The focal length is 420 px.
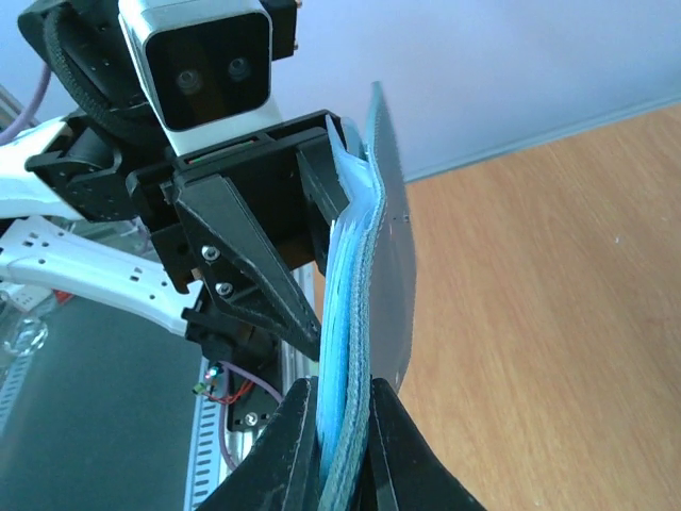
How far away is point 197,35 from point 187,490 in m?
0.509

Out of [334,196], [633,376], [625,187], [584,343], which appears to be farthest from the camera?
[625,187]

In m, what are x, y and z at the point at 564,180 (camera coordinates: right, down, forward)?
(0.316, -0.100, 0.579)

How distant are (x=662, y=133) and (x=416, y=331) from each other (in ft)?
1.459

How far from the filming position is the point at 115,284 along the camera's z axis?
1.374ft

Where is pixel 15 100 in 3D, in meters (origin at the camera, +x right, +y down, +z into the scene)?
(-0.460, -0.217, 0.591)

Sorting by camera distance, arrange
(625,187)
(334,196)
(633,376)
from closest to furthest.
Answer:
1. (334,196)
2. (633,376)
3. (625,187)

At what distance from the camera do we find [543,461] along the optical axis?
0.393m

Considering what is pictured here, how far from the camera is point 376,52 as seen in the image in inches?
22.79

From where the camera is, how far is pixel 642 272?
1.541ft

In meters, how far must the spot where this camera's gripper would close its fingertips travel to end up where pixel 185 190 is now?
0.100

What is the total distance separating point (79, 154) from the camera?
255 millimetres

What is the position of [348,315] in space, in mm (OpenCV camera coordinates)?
(2, 12, 83)

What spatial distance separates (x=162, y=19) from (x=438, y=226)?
51.9 centimetres

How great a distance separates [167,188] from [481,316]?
421 millimetres

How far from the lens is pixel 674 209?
1.649 feet

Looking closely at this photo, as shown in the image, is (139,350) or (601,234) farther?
(139,350)

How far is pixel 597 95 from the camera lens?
0.654m

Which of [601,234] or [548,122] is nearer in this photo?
[601,234]

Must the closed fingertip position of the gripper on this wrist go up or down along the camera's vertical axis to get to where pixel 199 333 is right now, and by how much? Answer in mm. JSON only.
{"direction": "down", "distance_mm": 53}

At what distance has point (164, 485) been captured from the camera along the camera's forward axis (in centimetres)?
49.4

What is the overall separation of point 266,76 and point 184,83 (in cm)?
3.1

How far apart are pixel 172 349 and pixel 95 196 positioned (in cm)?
39.8

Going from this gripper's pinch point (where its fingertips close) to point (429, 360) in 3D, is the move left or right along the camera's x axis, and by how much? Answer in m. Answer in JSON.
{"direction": "right", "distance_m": 0.106}

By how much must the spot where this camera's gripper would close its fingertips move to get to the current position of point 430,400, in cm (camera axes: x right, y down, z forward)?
(10.2, 12.9, 36.4)

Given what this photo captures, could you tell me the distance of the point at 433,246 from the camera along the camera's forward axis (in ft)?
1.910

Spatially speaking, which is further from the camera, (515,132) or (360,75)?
(515,132)
